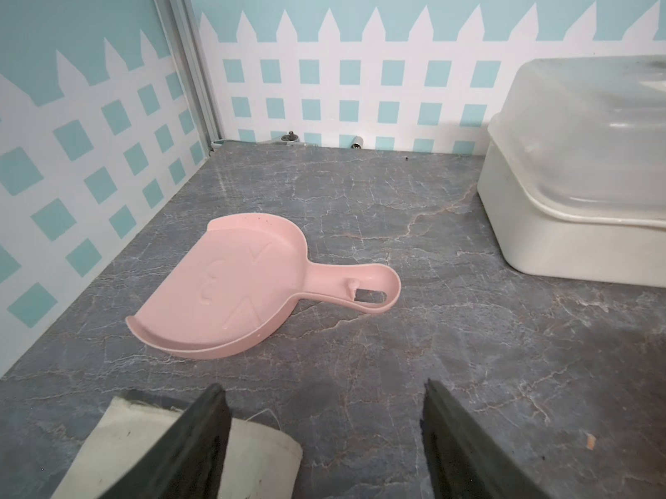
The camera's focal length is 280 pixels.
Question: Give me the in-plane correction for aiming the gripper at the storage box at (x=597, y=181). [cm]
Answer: Right by 18.3cm, up by 3.9cm

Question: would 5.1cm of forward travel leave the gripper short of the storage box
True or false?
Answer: True

